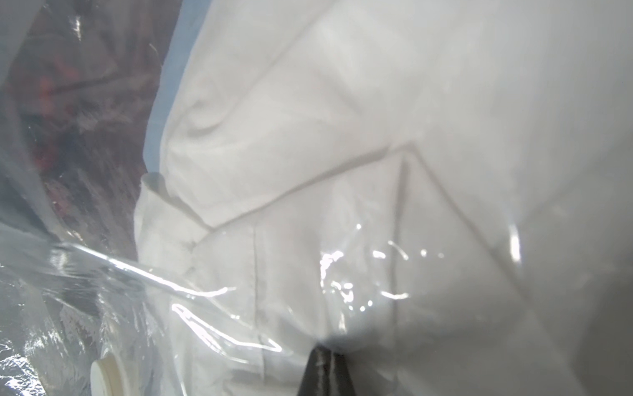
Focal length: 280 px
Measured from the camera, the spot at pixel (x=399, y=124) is 67 millimeters away.
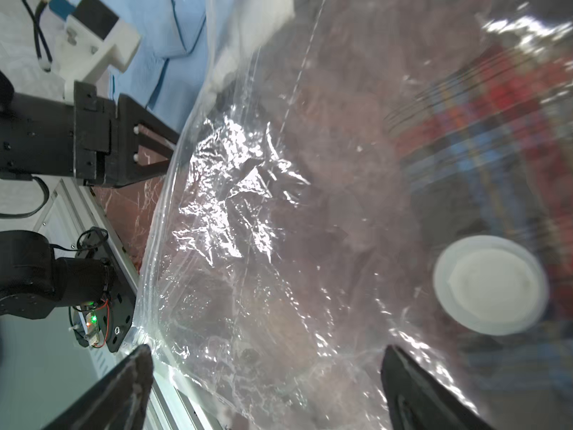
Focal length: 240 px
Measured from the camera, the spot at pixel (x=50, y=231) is 479 millimeters away.
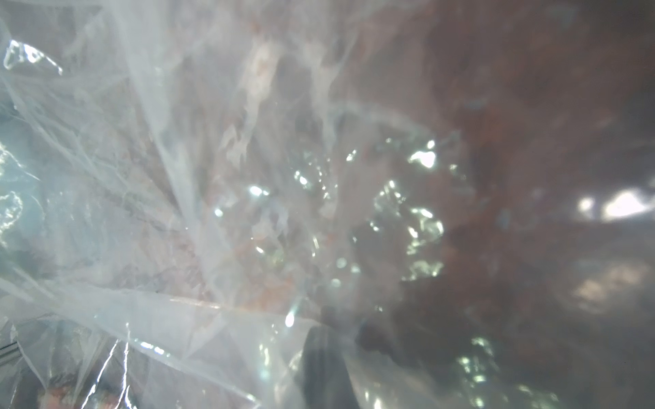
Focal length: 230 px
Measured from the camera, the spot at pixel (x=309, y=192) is 86 millimeters away.
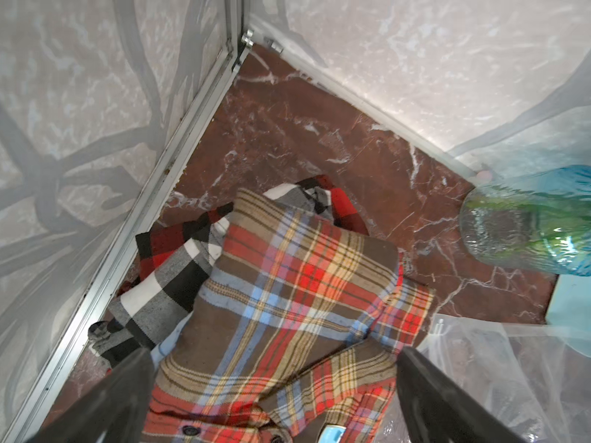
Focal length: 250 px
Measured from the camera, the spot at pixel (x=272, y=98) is 359 millimeters away.
